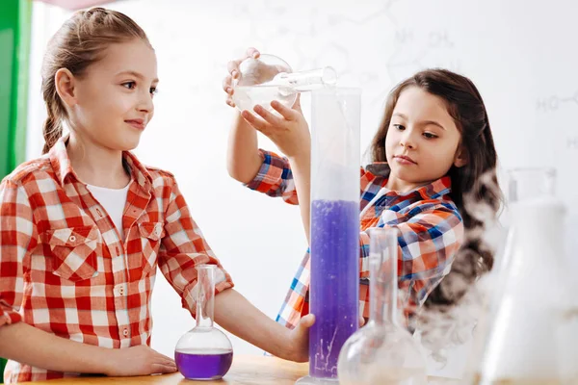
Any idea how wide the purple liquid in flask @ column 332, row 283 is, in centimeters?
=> 5.9 cm
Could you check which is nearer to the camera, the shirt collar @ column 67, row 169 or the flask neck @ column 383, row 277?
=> the flask neck
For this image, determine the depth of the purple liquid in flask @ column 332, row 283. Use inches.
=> 55.4 in
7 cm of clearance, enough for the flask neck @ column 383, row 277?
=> yes
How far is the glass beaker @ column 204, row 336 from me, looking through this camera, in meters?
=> 1.542 m
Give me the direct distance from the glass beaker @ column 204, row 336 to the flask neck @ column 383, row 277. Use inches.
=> 15.2 in
